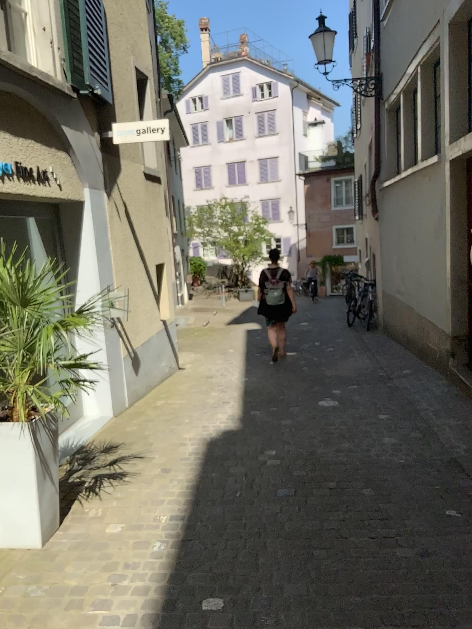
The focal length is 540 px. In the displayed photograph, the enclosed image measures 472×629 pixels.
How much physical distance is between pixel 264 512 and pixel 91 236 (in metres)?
2.99

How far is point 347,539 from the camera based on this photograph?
9.09 feet

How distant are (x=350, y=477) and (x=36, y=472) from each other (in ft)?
6.38

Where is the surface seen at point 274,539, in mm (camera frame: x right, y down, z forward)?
(203, 1176, 2811)

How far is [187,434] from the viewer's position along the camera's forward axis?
4.57 m

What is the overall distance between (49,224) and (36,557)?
2949 mm

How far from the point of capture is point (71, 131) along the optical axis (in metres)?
4.62

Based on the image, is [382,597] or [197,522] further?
[197,522]

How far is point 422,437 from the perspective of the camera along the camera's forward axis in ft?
13.7

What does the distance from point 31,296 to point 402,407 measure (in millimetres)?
3481

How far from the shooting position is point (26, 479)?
9.21 ft

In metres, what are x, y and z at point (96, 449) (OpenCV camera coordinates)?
(-1.11, 1.08, 4.30)

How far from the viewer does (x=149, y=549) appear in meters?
2.77

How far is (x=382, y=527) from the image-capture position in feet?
9.44

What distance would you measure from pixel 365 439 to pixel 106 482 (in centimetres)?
197

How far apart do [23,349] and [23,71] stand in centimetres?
208

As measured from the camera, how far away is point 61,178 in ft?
14.5

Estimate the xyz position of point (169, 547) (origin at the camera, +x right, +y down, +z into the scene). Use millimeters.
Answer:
(-342, 1203, 2783)

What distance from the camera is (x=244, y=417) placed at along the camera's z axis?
4.99m
